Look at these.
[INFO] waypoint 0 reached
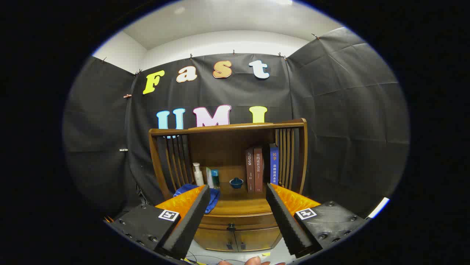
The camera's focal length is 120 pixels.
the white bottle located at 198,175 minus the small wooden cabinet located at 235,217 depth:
23 cm
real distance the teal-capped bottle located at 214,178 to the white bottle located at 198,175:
9 cm
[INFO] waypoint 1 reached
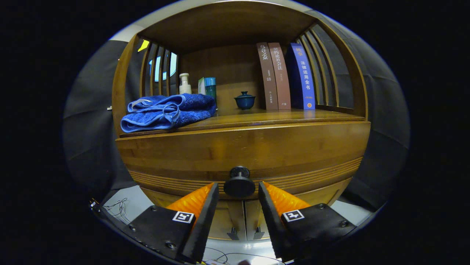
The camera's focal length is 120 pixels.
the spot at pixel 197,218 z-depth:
7 cm
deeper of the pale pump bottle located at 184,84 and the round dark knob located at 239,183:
the pale pump bottle
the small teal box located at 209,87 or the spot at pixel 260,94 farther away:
the spot at pixel 260,94
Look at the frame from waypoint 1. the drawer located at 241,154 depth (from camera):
15 cm
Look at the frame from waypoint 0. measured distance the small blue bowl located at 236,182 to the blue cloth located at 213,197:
18 cm
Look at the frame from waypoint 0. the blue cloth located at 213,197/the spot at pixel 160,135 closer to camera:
the spot at pixel 160,135
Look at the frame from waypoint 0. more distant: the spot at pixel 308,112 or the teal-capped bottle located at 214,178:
the spot at pixel 308,112
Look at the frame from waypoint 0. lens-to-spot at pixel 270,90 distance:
101 cm
